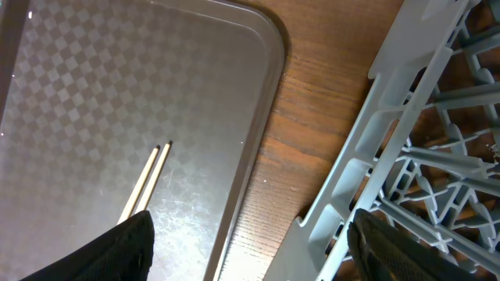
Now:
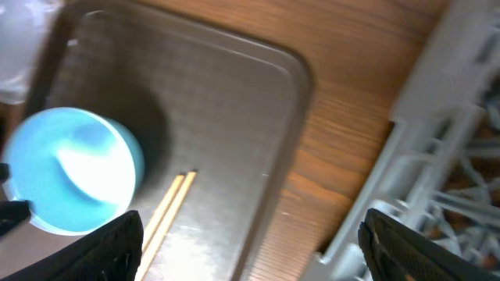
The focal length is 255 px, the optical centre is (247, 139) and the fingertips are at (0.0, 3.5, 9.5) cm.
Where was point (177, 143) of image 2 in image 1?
[151, 115]
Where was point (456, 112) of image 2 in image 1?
[431, 58]
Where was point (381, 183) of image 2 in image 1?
[358, 142]
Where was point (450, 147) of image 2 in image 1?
[424, 96]
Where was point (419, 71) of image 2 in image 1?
[399, 22]
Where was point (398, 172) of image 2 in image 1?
[373, 128]
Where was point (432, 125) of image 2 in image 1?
[407, 75]
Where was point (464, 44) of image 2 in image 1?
out of view
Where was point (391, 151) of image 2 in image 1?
[367, 108]
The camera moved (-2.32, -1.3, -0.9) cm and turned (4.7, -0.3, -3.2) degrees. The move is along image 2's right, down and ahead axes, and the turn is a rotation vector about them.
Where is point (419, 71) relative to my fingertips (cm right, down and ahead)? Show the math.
Same point in image 1: (399, 22)
Lens distortion: small
With the camera's turn undone = (399, 22) rotated by (-4.7, 0.3, 3.2) degrees = (401, 54)
Parallax in x = 401 - 419 = -18 px
Pixels from centre = 401 - 247 = 154 px
Depth = (focal length * move right - pixels from centre * move ahead) / parallax = (255 * (-2.32) - 154 * (-0.9)) / (-18) = (-591.6 - (-138.6)) / (-18) = -453 / (-18) = 25.2 cm
Right of the camera: about 17.2 cm
Down from the camera: about -6.8 cm
From the fingertips = (right, down, depth) - fingertips = (17.2, -6.8, 25.2) - (0.0, 3.5, 9.5) = (17.2, -10.3, 15.7) cm
Would closing now pinch that exact spot? no
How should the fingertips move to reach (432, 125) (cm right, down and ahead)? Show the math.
Same point in image 1: (407, 75)
Lens distortion: small
With the camera's turn undone = (407, 75) rotated by (-4.7, 0.3, 3.2) degrees = (409, 106)
Parallax in x = 409 - 432 = -23 px
Pixels from centre = 409 - 247 = 162 px
Depth = (focal length * move right - pixels from centre * move ahead) / parallax = (255 * (-2.32) - 162 * (-0.9)) / (-23) = (-591.6 - (-145.8)) / (-23) = -445.8 / (-23) = 19.4 cm
Right of the camera: about 14.3 cm
Down from the camera: about -1.1 cm
From the fingertips = (right, down, depth) - fingertips = (14.3, -1.1, 19.4) - (0.0, 3.5, 9.5) = (14.3, -4.6, 9.9) cm
Would closing now pinch that exact spot? no
